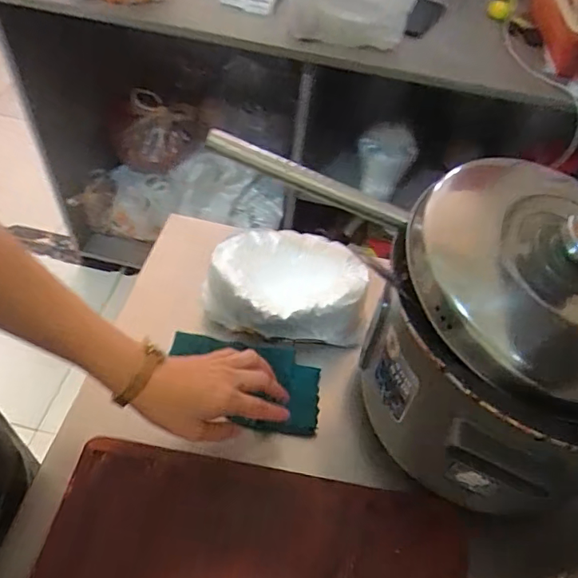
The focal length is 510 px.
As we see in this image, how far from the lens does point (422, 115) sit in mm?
1211

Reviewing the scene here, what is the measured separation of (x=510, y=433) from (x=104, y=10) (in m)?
0.99

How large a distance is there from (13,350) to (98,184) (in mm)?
1032

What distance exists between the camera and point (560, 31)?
1.06 meters

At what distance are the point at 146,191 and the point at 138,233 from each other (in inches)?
5.14

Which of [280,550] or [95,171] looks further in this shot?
[95,171]

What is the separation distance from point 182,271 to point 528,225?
0.49m

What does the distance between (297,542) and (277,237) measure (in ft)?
1.10

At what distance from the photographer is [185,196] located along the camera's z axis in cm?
147.3

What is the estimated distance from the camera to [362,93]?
115.8 centimetres

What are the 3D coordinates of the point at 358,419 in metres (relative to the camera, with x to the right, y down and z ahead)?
(0.087, 0.162, 0.633)

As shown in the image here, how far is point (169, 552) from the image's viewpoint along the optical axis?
46.7cm

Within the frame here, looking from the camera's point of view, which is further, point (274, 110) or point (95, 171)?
point (95, 171)

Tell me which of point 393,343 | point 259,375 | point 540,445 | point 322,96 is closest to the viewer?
point 540,445

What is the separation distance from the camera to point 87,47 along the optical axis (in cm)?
139.6

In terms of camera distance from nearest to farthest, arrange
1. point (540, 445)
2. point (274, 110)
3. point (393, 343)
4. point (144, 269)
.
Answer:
point (540, 445) < point (393, 343) < point (144, 269) < point (274, 110)

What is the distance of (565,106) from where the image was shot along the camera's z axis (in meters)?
0.90

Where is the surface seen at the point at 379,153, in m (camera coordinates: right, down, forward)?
(0.208, -0.310, 1.170)

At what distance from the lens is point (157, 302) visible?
822mm

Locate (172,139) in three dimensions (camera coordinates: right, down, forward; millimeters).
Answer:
(-328, -423, 1440)

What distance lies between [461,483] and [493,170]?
28.4cm

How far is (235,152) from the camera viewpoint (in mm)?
414

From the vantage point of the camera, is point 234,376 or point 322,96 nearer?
point 234,376
